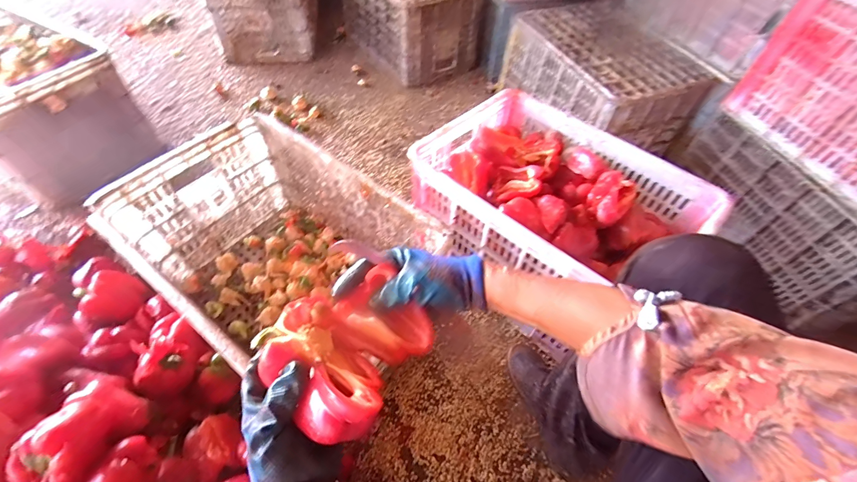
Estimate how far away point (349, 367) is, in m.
0.33
